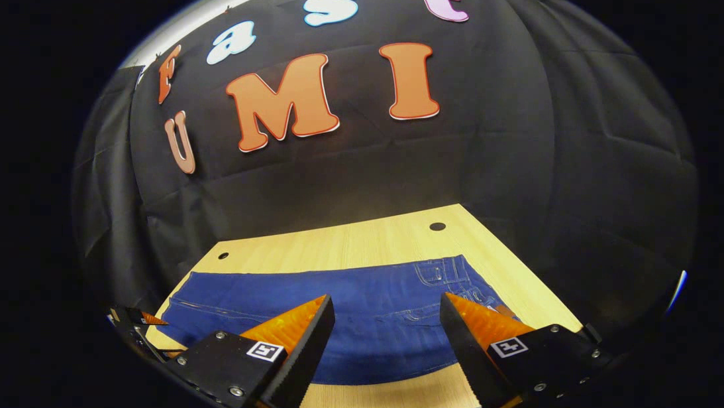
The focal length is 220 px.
Q: I'm wondering how far the spot at 434,202 is from the jeans located at 353,306. (in mm) Roughly is fine.
A: 543 mm.
Q: I'm wondering how far the spot at 310,165 is from the spot at 430,188. (in mm) Roughly is fine.
A: 429 mm.
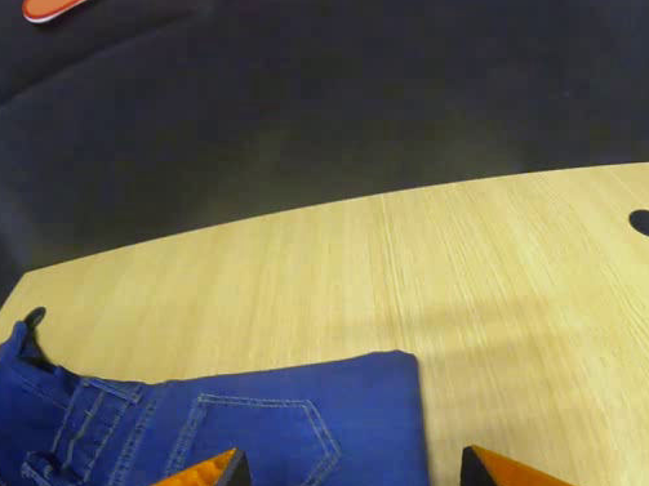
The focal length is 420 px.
Q: I'm wondering how far the table located at 549,326 is from the spot at 201,335. (in mm) Roughly is fine.
A: 344 mm.
Q: I'm wondering how far the spot at 582,243 is from the spot at 336,150. (in mm) Roughly is fine.
A: 304 mm.
